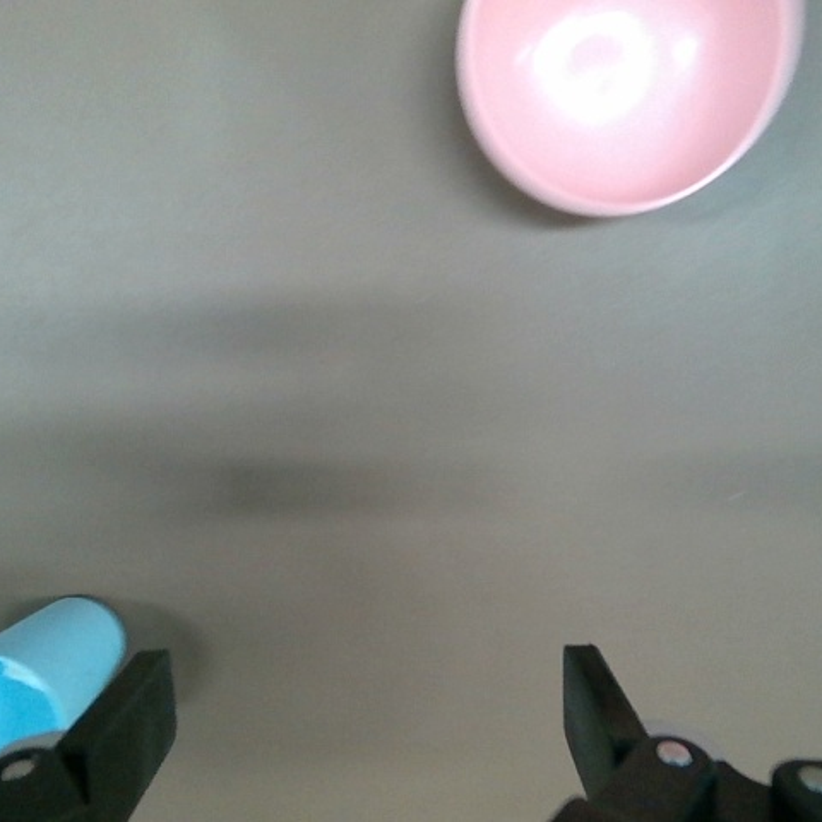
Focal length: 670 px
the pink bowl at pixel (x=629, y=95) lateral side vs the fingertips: Right.
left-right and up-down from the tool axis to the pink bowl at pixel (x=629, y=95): Right by 11.4 cm and up by 19.3 cm.
